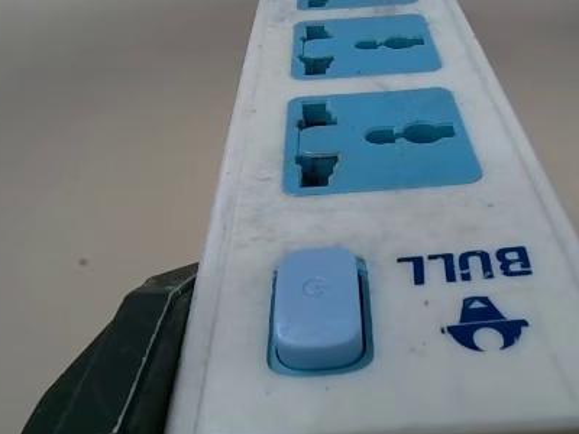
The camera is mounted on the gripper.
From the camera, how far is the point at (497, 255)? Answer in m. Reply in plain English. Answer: The range from the camera to the point at (497, 255) is 0.073 metres.
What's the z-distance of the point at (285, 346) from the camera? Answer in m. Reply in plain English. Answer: The point at (285, 346) is at a depth of 0.064 metres.
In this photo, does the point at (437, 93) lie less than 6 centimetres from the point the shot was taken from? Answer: No.
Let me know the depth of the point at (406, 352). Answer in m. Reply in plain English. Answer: The z-distance from the camera to the point at (406, 352) is 0.064 metres.
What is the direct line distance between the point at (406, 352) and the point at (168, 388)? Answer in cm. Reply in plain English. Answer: A string stretched from the point at (406, 352) to the point at (168, 388) would measure 2.8 centimetres.
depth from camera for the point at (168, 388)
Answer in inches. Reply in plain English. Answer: The z-distance from the camera to the point at (168, 388) is 2.6 inches.
